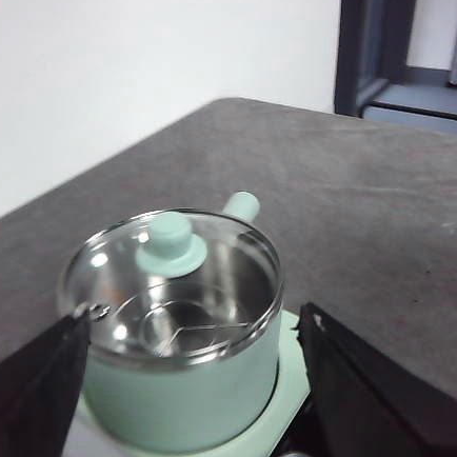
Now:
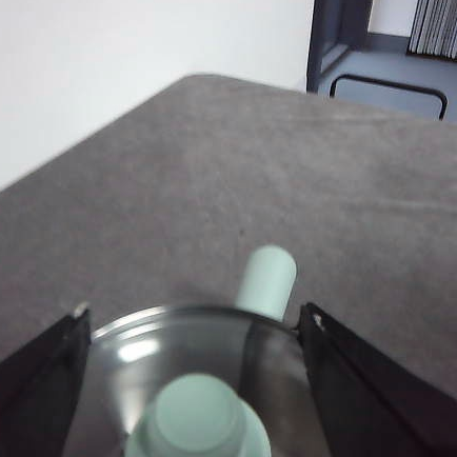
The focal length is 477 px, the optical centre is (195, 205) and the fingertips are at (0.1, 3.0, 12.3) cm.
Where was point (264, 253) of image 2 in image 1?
[241, 194]
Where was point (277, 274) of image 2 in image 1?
[246, 205]
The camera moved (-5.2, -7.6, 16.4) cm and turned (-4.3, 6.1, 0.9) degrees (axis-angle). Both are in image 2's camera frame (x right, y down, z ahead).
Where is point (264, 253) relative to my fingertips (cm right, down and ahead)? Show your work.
Match in image 1: (241, 194)
Lens distortion: small
Without the rotation = (241, 194) rotated by (4.3, -6.1, -0.9) degrees = (190, 158)
Parallax in y = 158 - 253 = -95 px
Pixels from centre = 158 - 205 = -47 px
Depth = (focal length × move down - pixels from centre × move ahead) / parallax = (477 × (-7.6) - (-47) × 16.4) / (-95) = (-3625.2 - (-770.8)) / (-95) = -2854.4 / (-95) = 30.0 cm
Right of the camera = (x - centre x) × depth / focal length = (264 - 195) × 30.0 / 477 = 4.3 cm
Down from the camera = (y - centre y) × depth / focal length = (253 - 205) × 30.0 / 477 = 3.0 cm
Offset = (right, down, depth) - fingertips = (4.3, 3.0, 30.0) - (0.1, 3.0, 12.3) = (4.2, 0.0, 17.7) cm
Between the fingers? no
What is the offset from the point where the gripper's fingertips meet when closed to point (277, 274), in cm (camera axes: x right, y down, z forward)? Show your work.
Match in image 1: (246, 205)
Lens distortion: small
Without the rotation = (246, 205) rotated by (4.3, -6.1, -0.9) degrees = (195, 169)
Parallax in y = 169 - 274 = -105 px
Pixels from centre = 169 - 205 = -36 px
Depth = (focal length × move down - pixels from centre × move ahead) / parallax = (477 × (-7.6) - (-36) × 16.4) / (-105) = (-3625.2 - (-590.4)) / (-105) = -3034.8 / (-105) = 28.9 cm
Right of the camera = (x - centre x) × depth / focal length = (277 - 195) × 28.9 / 477 = 5.0 cm
Down from the camera = (y - centre y) × depth / focal length = (274 - 205) × 28.9 / 477 = 4.2 cm
Offset = (right, down, depth) - fingertips = (5.0, 4.2, 28.9) - (0.1, 3.0, 12.3) = (4.9, 1.2, 16.6) cm
Between the fingers? no
